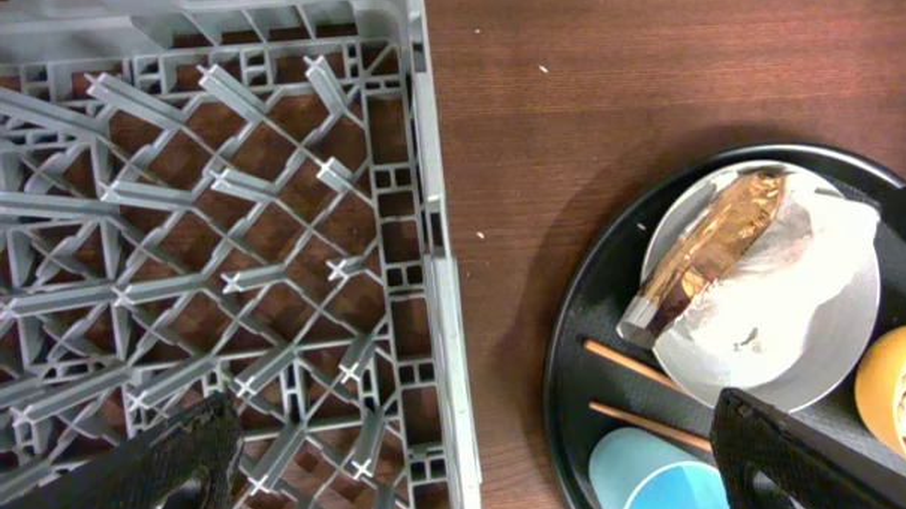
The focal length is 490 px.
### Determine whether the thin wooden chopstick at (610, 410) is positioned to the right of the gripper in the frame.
Yes.

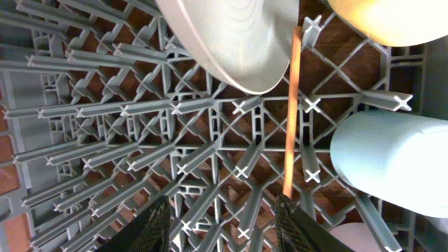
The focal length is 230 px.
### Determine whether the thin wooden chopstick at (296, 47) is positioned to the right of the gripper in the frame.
Yes.

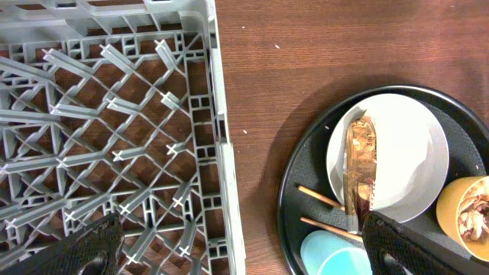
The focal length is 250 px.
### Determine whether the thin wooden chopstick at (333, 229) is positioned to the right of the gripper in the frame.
Yes.

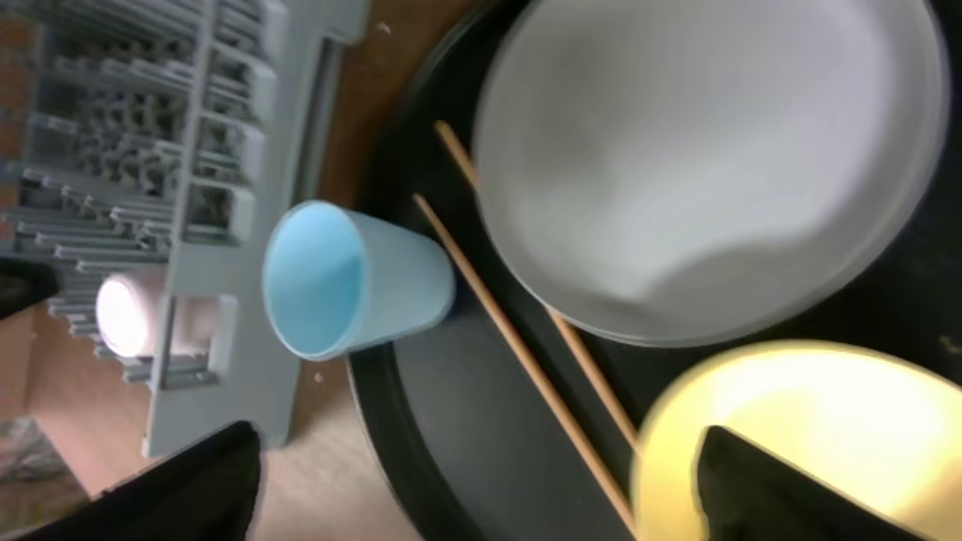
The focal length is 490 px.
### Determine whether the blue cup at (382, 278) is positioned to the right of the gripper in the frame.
No.

